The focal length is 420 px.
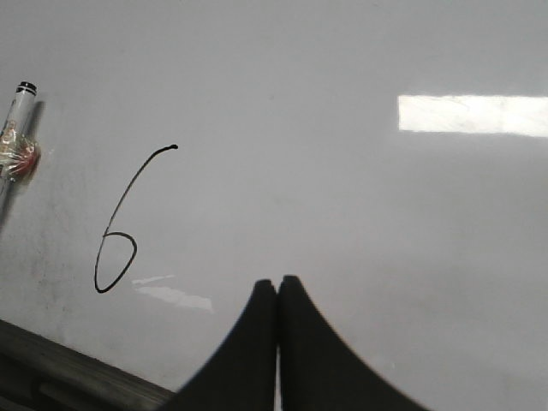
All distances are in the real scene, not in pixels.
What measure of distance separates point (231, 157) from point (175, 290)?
10.0cm

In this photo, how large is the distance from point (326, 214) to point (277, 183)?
0.04 meters

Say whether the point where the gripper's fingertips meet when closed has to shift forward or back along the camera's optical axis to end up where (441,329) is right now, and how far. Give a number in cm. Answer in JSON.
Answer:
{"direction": "forward", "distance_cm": 9.9}

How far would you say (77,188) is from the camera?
1.162 ft

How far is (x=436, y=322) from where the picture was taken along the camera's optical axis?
218 mm

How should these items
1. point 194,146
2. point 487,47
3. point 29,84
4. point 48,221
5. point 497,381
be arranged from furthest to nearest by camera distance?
point 29,84, point 48,221, point 194,146, point 487,47, point 497,381

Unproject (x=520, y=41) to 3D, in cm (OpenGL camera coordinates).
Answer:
(14.2, 9.0, -24.7)

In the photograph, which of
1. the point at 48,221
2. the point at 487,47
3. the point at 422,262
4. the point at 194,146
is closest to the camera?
the point at 422,262

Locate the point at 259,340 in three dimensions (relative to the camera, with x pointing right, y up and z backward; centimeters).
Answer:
(-0.4, -2.8, -8.2)

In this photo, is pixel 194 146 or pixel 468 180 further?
pixel 194 146

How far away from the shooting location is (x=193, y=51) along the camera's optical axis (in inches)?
14.15

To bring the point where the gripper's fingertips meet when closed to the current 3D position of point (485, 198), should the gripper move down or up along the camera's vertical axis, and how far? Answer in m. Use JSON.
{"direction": "up", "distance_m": 0.031}

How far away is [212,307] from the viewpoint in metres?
0.27

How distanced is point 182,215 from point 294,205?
0.283 ft

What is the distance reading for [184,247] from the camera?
0.29 m

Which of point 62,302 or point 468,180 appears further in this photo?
point 62,302

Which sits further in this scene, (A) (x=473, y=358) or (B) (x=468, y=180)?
(B) (x=468, y=180)

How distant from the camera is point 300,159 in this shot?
27.8 centimetres

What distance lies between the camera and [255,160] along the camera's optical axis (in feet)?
0.96

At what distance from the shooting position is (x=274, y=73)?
0.31 metres

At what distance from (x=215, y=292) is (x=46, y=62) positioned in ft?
1.10

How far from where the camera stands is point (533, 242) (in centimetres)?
21.1

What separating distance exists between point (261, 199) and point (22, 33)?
1.279 ft

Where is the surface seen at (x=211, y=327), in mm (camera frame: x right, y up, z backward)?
(-42, -83, -266)

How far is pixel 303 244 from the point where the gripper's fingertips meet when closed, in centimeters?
14.3

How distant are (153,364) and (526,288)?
22.2 centimetres

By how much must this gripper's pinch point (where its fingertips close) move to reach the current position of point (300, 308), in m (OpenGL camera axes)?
(0.004, 0.007, 0.023)
